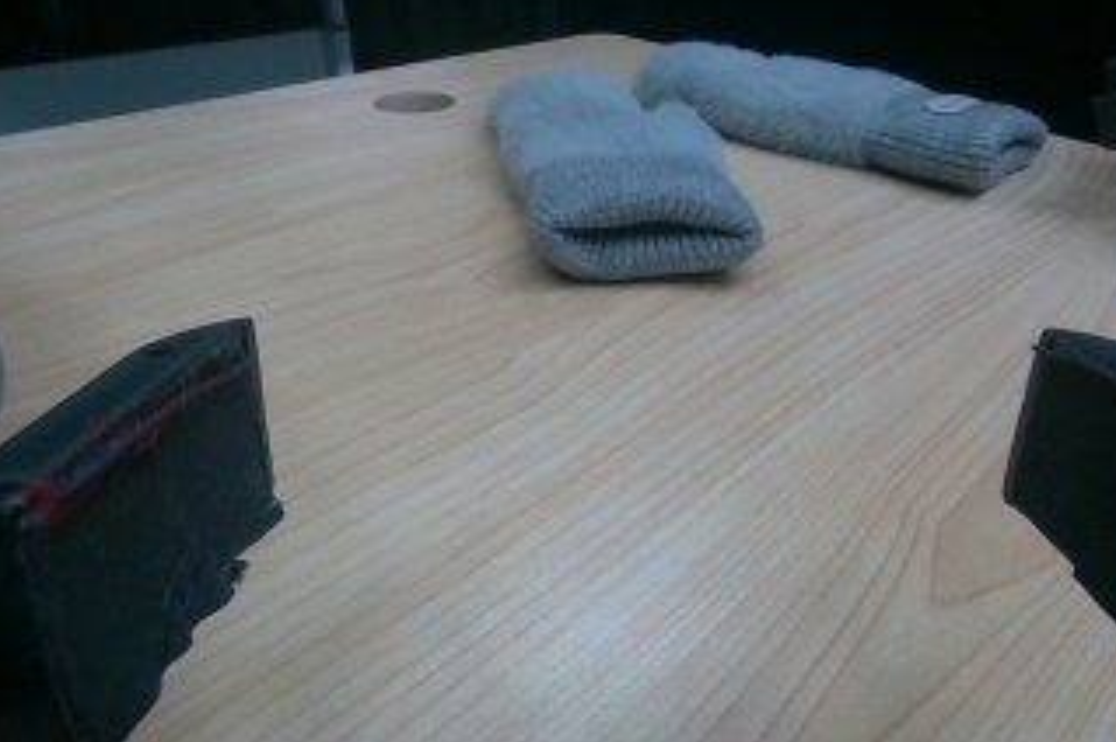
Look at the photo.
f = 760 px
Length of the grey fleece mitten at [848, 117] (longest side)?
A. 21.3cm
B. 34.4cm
A
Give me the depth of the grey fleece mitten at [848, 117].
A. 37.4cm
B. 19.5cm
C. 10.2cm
A
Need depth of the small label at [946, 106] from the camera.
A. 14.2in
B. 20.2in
A
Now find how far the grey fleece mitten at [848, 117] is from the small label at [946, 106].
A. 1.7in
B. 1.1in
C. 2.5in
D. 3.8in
A
